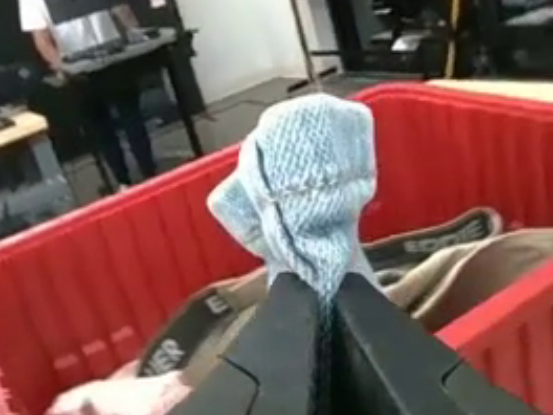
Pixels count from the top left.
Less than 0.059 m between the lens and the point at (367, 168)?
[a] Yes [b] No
b
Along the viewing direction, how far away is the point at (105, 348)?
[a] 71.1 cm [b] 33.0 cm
a
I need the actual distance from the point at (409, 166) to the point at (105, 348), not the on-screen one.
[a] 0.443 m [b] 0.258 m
a
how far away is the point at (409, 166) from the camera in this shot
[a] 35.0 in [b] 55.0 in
a
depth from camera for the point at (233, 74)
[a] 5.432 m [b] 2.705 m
a
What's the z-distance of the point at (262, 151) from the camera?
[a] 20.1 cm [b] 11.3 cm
b
